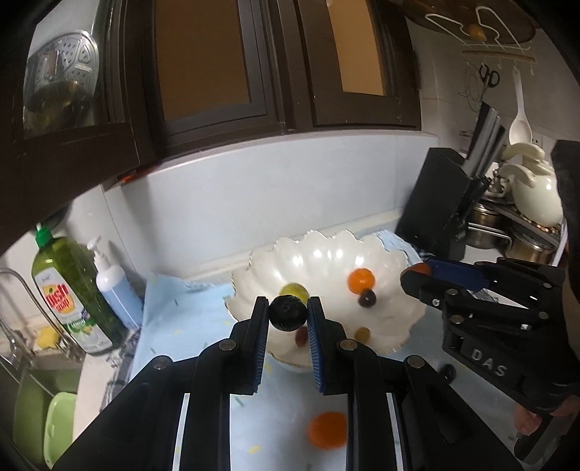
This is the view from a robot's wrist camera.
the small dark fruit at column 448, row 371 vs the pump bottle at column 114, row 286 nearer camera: small dark fruit
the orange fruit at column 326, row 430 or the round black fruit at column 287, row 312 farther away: orange fruit
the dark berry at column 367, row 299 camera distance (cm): 31.5
